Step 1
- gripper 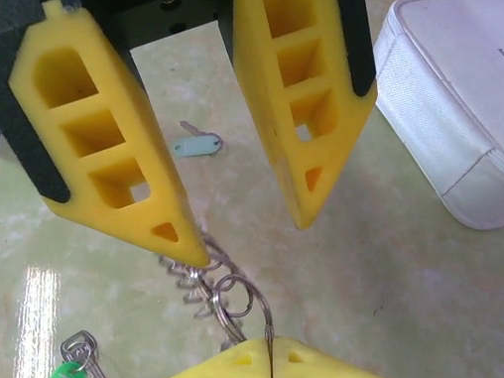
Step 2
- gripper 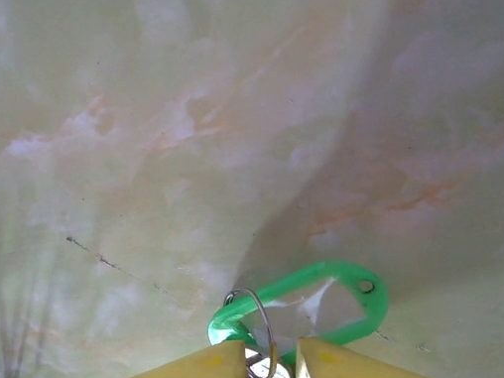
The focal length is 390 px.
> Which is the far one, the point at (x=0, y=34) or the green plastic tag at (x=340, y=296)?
point at (x=0, y=34)
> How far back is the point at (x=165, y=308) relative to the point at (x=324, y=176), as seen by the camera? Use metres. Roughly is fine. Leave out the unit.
0.02
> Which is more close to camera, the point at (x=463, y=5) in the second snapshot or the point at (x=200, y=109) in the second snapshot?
point at (x=463, y=5) in the second snapshot
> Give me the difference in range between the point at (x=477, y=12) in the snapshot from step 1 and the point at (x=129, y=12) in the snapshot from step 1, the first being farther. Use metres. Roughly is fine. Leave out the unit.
0.31
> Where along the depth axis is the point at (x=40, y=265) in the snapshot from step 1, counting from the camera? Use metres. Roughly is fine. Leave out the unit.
0.33
